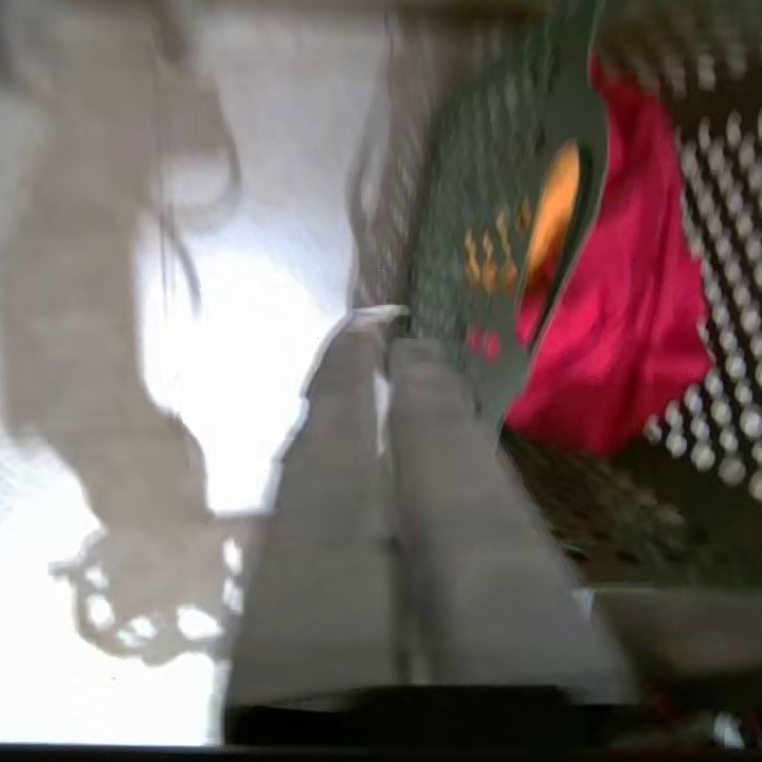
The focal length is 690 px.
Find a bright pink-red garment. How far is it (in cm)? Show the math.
Position in the image: (621, 361)
Edge pixels: (592, 453), (673, 135)
Span in pixels = √((673 - 592)² + (453 - 135)²) = 328 px
Physical span ≈ 26.4 cm
Depth = focal length · physical span / span in pixels = 690 · 26.4 / 328 = 55.5 cm
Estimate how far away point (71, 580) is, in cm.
69.0
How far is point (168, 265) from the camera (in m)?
0.63
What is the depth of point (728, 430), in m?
0.55
